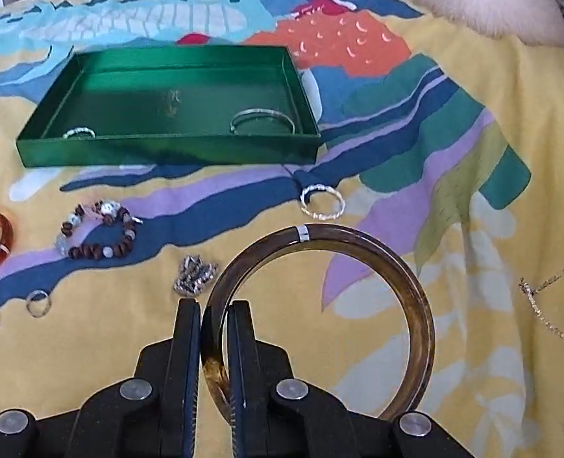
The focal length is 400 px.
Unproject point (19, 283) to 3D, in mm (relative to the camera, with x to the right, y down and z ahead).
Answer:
(-201, 46, 260)

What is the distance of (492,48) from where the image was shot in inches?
16.41

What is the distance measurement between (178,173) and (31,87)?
29.8 centimetres

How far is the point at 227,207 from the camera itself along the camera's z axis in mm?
339

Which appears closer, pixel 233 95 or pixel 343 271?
pixel 343 271

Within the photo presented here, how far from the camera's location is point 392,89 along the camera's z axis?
0.453 metres

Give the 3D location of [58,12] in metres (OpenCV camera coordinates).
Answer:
(-0.488, -0.494, 0.702)

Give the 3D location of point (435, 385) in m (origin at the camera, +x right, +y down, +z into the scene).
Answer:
(0.106, 0.105, 0.242)

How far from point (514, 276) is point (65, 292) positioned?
0.353 m

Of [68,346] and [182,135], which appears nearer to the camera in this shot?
[68,346]

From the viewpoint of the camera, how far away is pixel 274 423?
7.7 centimetres

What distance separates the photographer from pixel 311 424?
73 mm

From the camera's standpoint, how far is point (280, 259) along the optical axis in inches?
12.02

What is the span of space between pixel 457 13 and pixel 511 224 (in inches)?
13.12

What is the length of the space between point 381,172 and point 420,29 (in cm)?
25.9

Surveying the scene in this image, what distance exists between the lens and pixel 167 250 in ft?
0.990

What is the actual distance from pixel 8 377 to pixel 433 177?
0.390m

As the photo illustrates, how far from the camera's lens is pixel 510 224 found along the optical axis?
30.9 centimetres

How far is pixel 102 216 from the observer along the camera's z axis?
0.301m

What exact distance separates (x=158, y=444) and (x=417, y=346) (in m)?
0.090

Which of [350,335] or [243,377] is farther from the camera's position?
[350,335]

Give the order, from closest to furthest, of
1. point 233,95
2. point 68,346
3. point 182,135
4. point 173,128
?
1. point 68,346
2. point 182,135
3. point 173,128
4. point 233,95

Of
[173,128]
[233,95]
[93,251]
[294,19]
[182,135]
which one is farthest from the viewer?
[294,19]
